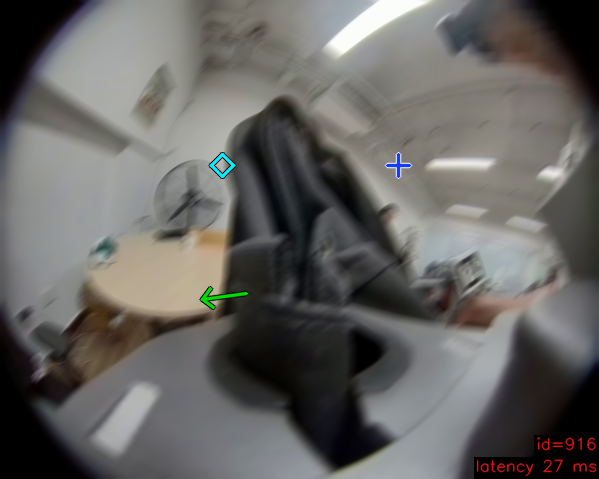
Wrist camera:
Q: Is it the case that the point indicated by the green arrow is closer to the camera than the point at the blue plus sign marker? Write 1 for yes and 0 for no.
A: 1
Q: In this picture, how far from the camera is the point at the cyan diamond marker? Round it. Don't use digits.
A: One hundred sixty-eight centimetres.
